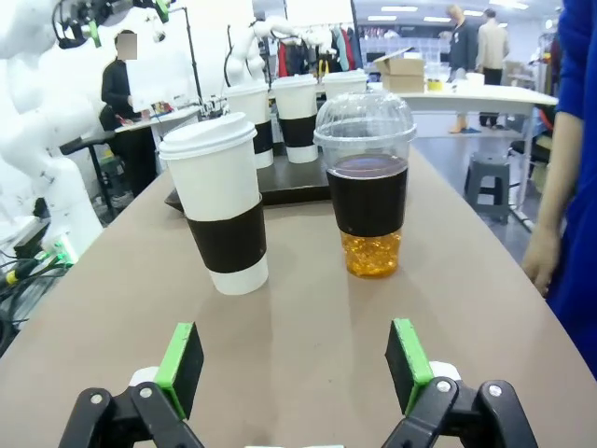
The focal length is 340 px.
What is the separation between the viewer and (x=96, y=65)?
2.691 m

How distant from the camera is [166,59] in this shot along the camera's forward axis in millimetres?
2100

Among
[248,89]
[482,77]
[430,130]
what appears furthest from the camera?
[430,130]

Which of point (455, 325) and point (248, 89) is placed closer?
point (455, 325)

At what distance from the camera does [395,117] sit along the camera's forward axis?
26.0cm

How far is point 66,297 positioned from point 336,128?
0.391m

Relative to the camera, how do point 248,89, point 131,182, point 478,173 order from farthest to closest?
point 131,182
point 478,173
point 248,89

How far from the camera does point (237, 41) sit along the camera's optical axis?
2.041 metres

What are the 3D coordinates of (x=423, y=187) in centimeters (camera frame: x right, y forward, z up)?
(20.2, 51.9, 7.4)

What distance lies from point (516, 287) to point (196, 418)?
316 millimetres

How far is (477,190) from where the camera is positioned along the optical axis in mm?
1977

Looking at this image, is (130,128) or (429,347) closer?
(429,347)

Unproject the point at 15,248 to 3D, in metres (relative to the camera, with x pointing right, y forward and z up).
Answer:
(-0.841, 0.745, -0.047)

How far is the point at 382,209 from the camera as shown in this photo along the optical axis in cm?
29.1

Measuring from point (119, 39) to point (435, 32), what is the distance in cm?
445.9

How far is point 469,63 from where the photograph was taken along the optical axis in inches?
147.81

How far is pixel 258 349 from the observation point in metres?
0.274

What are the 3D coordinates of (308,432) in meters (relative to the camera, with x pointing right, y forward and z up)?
(0.006, 0.200, -0.134)

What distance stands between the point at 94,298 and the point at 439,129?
185.85 inches

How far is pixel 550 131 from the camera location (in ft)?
6.793

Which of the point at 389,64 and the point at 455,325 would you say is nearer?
the point at 455,325

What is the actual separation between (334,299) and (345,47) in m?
4.000

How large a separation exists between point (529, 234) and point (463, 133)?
102.83 inches
